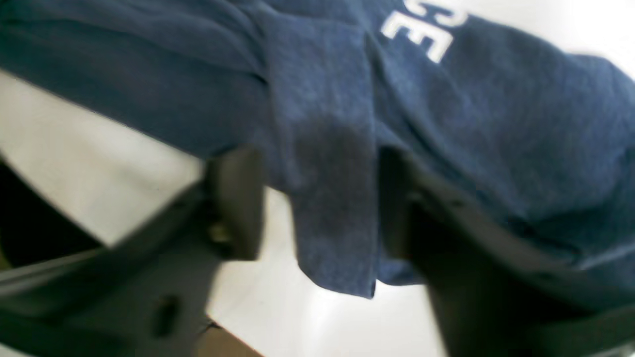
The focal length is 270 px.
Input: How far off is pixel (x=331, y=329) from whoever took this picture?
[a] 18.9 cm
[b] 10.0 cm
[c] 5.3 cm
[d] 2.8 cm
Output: a
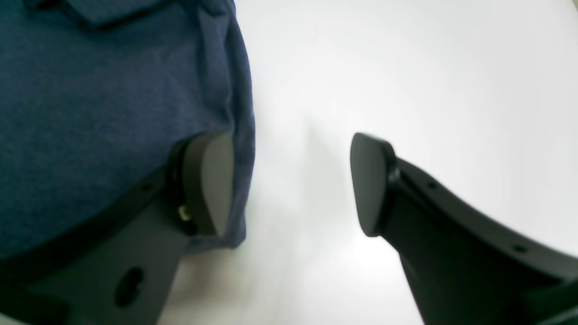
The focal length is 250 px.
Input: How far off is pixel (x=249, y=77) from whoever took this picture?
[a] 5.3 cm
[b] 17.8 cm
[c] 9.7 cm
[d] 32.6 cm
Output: b
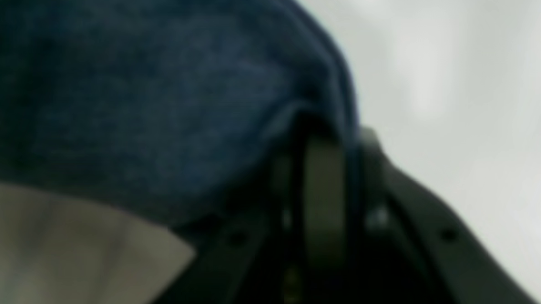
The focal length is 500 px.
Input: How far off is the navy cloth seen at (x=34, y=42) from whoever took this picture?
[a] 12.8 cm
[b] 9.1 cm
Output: a
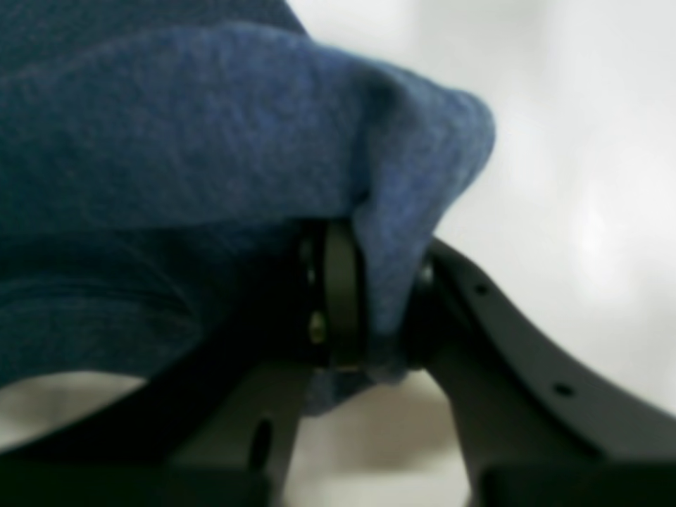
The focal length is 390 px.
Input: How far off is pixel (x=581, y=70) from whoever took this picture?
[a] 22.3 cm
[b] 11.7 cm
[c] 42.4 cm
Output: b
